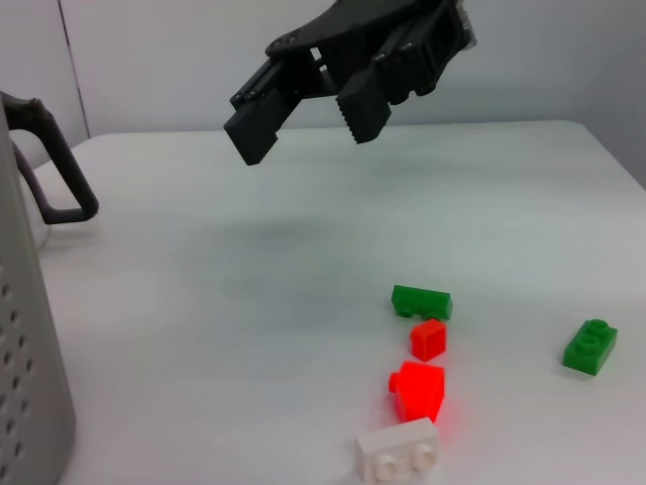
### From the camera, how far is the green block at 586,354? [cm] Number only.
29.2

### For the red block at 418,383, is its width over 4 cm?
Nope

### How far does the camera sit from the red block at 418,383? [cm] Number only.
27.3

